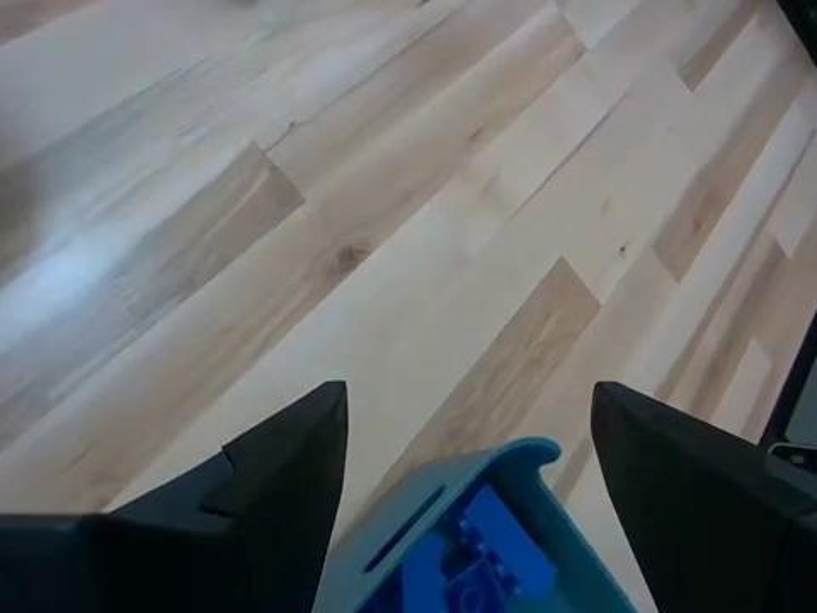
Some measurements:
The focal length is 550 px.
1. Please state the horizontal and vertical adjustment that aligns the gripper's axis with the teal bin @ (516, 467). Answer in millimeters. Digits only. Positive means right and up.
(37, -100)
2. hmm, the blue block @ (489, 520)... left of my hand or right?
right
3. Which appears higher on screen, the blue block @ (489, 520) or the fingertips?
the fingertips
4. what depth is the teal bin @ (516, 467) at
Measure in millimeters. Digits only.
257
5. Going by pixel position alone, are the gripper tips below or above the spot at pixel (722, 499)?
above
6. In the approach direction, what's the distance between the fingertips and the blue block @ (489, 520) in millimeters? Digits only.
122
